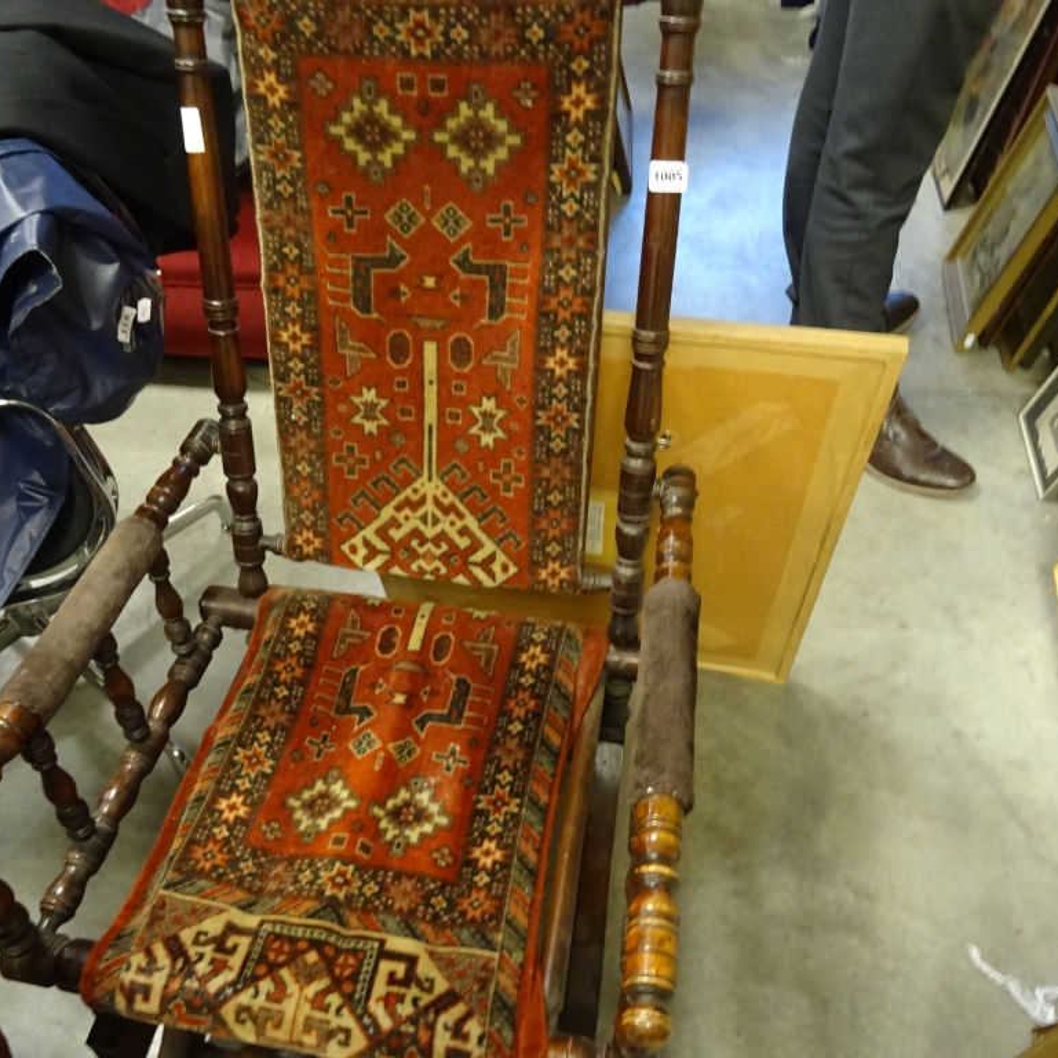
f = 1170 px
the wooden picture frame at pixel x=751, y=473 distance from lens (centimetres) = 180
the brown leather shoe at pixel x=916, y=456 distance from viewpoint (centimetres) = 243
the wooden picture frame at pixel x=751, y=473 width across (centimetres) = 59
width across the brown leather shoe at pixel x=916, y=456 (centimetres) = 13
